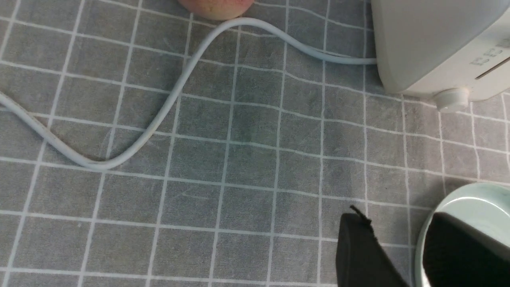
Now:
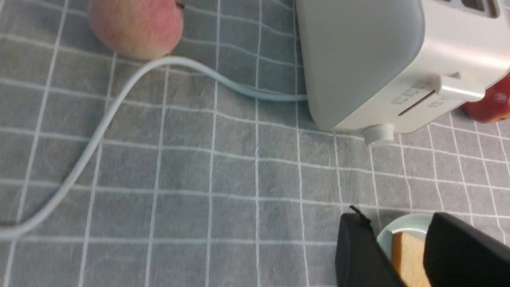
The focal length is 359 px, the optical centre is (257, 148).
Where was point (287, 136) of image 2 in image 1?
[354, 99]
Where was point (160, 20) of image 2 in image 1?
out of view
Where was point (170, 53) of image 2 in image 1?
[242, 15]
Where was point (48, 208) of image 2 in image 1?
[136, 149]
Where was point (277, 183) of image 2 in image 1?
[341, 143]
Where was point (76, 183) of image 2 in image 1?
[158, 129]
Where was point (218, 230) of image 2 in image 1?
[284, 182]
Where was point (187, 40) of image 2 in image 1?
[258, 3]
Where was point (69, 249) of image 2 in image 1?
[151, 185]
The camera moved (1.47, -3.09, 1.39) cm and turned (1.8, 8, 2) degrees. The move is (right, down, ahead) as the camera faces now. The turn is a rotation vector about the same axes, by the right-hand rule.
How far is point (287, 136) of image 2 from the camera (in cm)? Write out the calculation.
Match in image 1: (354, 99)
Lens distortion: small
Corrected for the turn = (354, 99) rotated by (-1.8, -8, -2) degrees = (300, 109)
Parallax in y = 109 - 136 = -27 px
Pixels from centre = 109 - 148 = -39 px
Depth = (focal length * move down - pixels from centre * move ahead) / parallax = (359 * (-3.09) - (-39) * 1.39) / (-27) = (-1109.31 - (-54.21)) / (-27) = -1055.1 / (-27) = 39.1 cm
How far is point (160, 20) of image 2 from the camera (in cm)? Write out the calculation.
Match in image 1: out of view, so can't triangulate
Depth ≈ 29.5 cm
